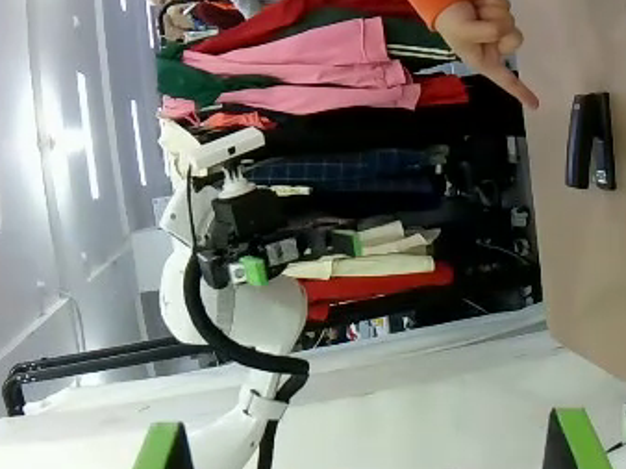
- How far from the camera would you say the point at (499,447) is? Roughly is fine.
- 2.0 m.
- What depth would a depth sensor at the camera report for the small black stapler at (589,143)? Roughly is fine.
- 0.7 m.
- What's the depth of the point at (488,429) in this frame? Roughly is fine.
- 2.0 m.
- How much distance separates the camera from the point at (436,232)? Roughly is fine.
- 2.2 m.
- Camera-to-point at (45,101) range? Roughly is fine.
- 4.1 m.
